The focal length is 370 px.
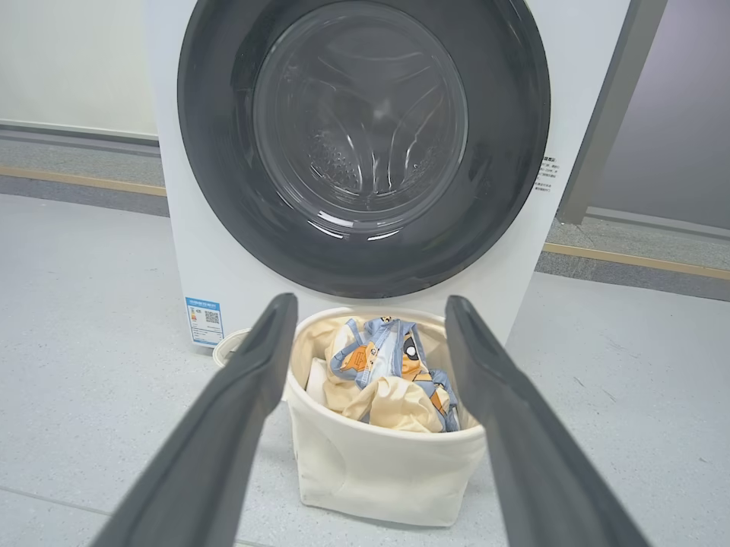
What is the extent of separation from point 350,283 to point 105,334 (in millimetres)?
606

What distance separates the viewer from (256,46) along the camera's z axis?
0.487 m

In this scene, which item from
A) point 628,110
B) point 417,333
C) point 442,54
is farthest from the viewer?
point 628,110

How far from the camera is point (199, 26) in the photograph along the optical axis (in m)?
0.460

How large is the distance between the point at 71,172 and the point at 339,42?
4.370 ft

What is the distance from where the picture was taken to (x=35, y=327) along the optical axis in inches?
32.74

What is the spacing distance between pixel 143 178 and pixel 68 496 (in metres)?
1.111

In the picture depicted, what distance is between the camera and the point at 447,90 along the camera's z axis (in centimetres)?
48.0

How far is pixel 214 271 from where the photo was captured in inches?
26.72

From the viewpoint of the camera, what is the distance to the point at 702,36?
3.850 feet

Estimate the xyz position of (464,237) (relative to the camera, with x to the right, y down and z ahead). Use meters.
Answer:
(0.145, -0.052, 0.536)

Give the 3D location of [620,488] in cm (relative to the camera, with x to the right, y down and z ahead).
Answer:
(42.6, 36.2, 59.5)

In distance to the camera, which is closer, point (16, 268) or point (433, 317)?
point (433, 317)

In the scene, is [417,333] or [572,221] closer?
[417,333]

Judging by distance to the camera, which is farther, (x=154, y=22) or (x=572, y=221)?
(x=572, y=221)

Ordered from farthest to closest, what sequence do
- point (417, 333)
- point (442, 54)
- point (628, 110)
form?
point (628, 110) > point (417, 333) > point (442, 54)

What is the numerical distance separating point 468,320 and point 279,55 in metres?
0.536

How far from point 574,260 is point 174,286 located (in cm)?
126.4

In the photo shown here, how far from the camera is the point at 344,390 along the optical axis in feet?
1.763

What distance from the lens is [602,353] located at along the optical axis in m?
0.927

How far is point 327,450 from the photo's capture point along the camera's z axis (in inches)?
18.76

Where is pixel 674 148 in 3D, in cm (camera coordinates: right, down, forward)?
(122.8, -49.6, 137.0)

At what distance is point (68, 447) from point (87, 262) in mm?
657
